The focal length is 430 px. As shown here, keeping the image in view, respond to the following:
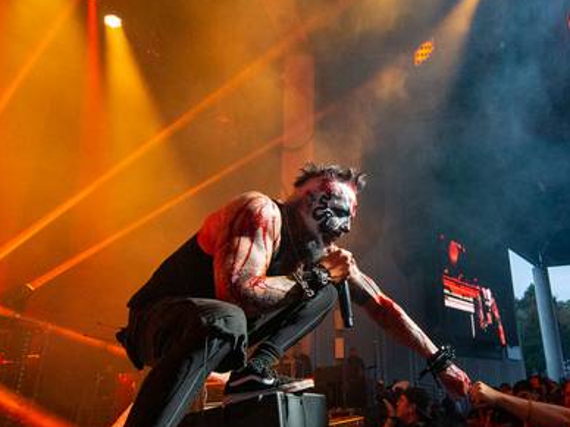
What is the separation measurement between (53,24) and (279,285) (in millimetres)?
7287

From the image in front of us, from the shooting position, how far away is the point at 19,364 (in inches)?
281

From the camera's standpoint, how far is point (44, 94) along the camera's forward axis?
7.81 metres

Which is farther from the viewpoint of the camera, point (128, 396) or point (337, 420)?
point (128, 396)

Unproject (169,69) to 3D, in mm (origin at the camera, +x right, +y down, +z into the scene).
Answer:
(-2053, -2593, 8863)

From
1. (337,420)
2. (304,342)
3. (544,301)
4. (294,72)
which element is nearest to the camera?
(337,420)

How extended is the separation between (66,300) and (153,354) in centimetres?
770

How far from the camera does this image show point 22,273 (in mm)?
7954

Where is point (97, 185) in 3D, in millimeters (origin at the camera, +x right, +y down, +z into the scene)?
(-3376, -411, 8647)

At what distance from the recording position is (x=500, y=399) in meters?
1.89

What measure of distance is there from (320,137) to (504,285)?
998 cm

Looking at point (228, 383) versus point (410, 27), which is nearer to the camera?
point (228, 383)

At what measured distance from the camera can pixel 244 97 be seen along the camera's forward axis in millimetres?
9398

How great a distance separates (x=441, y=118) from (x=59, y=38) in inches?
334

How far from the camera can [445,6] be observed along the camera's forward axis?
9721 millimetres

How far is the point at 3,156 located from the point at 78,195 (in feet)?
4.21

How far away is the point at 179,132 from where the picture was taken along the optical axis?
9374 millimetres

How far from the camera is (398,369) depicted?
923 cm

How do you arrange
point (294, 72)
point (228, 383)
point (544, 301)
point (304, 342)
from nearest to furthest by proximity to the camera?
1. point (228, 383)
2. point (304, 342)
3. point (294, 72)
4. point (544, 301)

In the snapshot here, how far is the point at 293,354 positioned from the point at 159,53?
5.93 meters

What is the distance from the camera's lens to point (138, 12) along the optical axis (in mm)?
7956

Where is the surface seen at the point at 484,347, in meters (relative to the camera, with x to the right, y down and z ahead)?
(6.21, 4.18, 12.17)

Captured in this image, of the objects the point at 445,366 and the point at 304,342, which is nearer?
the point at 445,366
